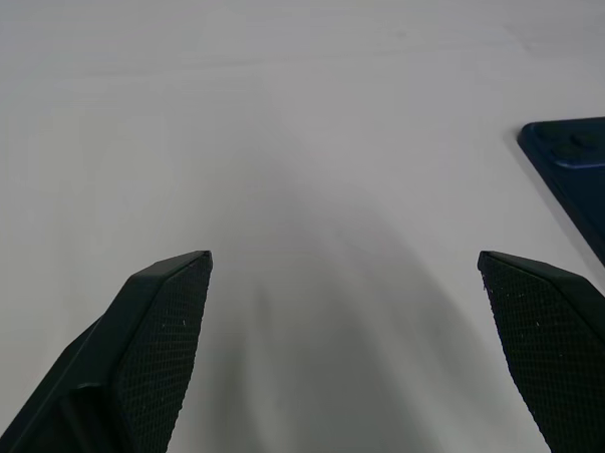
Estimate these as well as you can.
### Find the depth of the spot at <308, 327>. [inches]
5.9 in

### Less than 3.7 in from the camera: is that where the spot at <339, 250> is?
no

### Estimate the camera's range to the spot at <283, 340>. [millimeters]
146 mm

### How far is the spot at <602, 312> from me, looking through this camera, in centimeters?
6.5 cm

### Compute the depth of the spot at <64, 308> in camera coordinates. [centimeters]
15.4 cm

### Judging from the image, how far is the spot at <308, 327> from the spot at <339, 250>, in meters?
0.038 m

